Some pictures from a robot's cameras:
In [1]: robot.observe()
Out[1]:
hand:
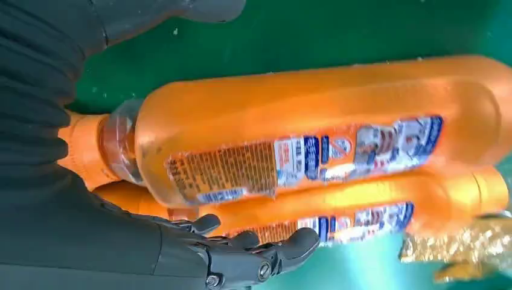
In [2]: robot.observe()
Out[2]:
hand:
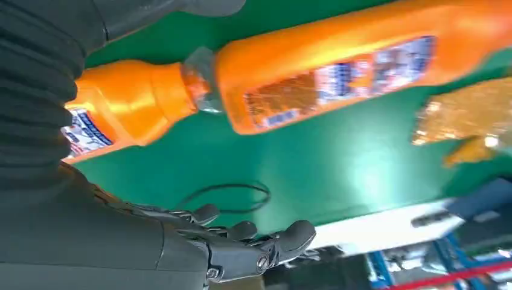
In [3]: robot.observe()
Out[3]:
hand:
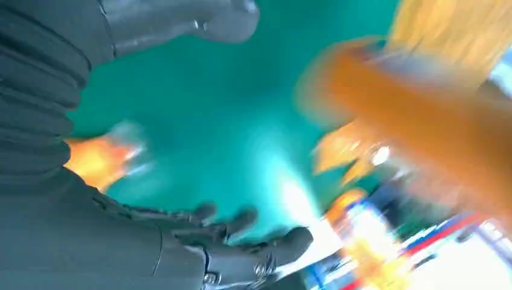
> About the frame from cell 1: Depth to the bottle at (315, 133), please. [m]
0.151
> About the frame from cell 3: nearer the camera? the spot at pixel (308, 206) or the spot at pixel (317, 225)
spot at pixel (308, 206)
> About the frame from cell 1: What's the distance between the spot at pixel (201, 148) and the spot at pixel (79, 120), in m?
0.106
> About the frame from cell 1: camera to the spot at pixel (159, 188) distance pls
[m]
0.168
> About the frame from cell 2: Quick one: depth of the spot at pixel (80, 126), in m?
0.239
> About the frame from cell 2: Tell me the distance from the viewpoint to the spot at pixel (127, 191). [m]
0.428
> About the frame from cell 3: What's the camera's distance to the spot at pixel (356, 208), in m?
0.764
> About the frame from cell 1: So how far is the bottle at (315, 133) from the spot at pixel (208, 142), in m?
0.062
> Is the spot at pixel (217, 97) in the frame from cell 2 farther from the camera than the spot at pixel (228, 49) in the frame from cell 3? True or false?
false
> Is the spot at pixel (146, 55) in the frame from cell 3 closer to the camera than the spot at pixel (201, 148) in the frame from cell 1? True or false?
false
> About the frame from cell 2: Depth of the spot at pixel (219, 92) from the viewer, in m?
0.221
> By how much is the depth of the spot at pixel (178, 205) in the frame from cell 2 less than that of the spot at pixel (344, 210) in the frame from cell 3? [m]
0.280
